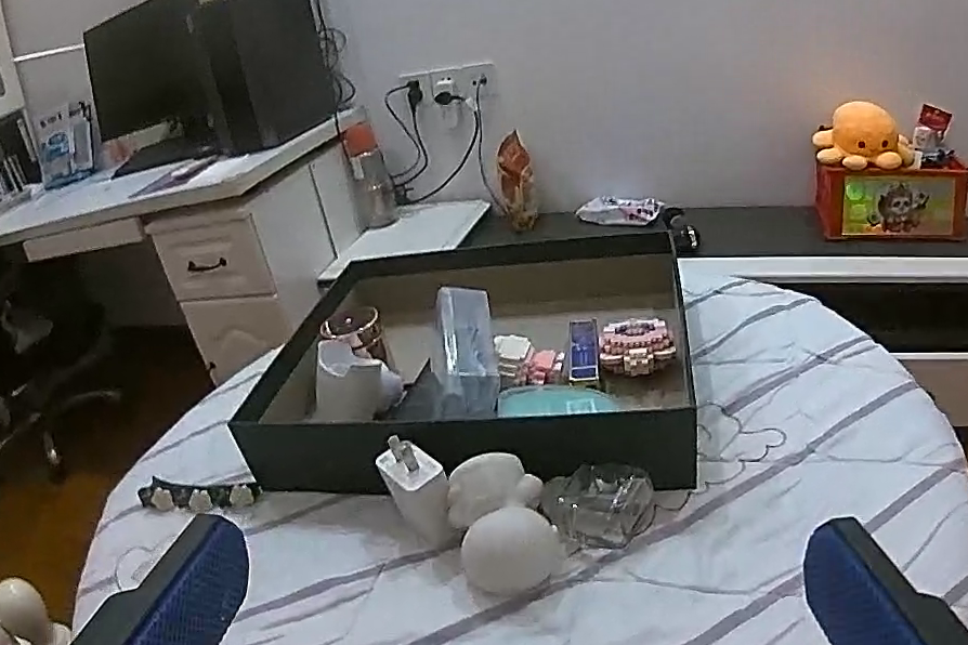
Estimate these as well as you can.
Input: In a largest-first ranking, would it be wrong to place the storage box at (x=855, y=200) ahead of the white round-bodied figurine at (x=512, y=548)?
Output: No
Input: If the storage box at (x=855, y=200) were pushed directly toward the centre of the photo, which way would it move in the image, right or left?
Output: Left
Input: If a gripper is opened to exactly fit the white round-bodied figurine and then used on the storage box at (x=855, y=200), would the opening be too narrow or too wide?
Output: Too narrow
